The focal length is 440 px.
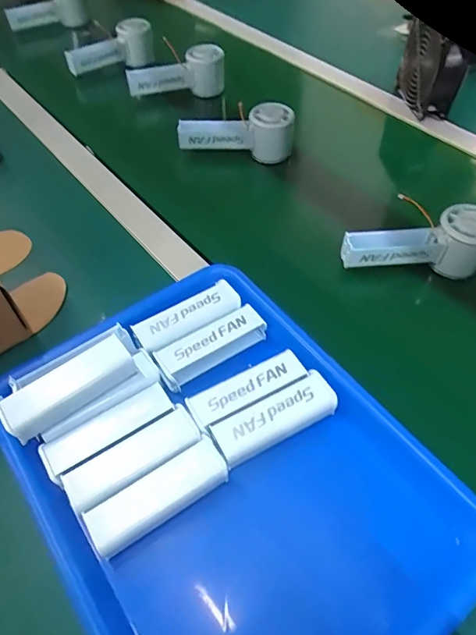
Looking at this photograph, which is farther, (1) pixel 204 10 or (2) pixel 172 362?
(1) pixel 204 10

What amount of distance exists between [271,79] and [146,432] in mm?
781

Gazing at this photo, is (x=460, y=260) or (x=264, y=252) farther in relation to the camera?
(x=264, y=252)

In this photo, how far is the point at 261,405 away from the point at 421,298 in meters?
0.280

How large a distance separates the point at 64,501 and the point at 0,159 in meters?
0.464

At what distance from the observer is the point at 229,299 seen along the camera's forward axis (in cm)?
41.8

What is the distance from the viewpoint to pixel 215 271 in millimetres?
438

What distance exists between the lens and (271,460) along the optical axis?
34.5 centimetres

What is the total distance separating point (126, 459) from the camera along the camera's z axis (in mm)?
327

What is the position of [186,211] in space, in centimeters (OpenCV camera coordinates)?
(-8.0, -16.3, 68.3)

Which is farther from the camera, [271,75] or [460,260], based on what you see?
[271,75]

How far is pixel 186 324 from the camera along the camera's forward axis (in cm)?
40.4

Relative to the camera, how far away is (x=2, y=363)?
0.422 meters

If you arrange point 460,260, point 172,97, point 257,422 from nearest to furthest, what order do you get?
1. point 257,422
2. point 460,260
3. point 172,97

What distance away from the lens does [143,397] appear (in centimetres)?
35.5

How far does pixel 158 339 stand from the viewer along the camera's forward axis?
394mm

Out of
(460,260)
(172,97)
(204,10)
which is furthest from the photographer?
(204,10)

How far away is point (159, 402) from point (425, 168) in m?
0.678

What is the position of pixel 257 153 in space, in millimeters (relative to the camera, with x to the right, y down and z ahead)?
(27, -219, 591)

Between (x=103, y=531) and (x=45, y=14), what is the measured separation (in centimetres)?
99.8

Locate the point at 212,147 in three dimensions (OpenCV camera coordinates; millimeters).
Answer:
(-34, -226, 586)

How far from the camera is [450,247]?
453 millimetres
